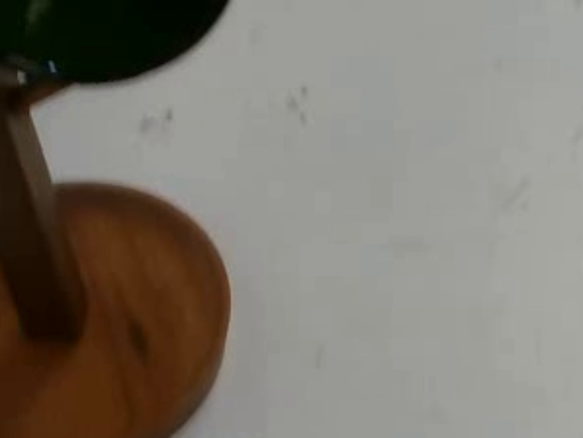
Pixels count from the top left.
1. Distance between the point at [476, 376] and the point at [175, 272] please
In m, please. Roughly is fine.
0.14 m
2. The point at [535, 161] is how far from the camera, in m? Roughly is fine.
0.56 m
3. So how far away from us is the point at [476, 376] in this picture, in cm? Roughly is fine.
48 cm
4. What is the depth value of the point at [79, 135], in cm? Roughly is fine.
59 cm
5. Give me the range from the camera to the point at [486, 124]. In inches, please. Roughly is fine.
23 in
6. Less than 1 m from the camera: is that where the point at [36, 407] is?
yep
